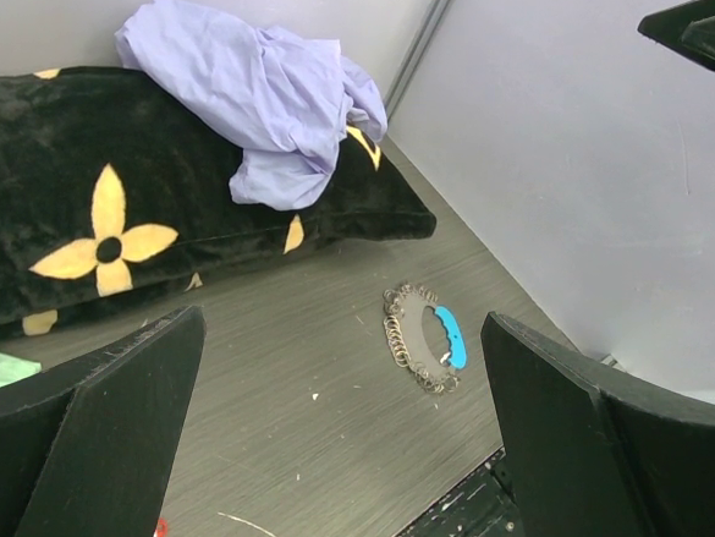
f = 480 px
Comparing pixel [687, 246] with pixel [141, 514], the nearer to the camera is pixel [141, 514].
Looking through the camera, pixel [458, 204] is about 1.09 m away.
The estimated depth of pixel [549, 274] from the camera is 0.97 m.
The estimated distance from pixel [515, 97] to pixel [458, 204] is 0.26 m.
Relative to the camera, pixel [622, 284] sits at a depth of 0.87 m.
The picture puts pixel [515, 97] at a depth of 0.92 m.
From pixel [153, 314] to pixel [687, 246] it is 0.82 m.
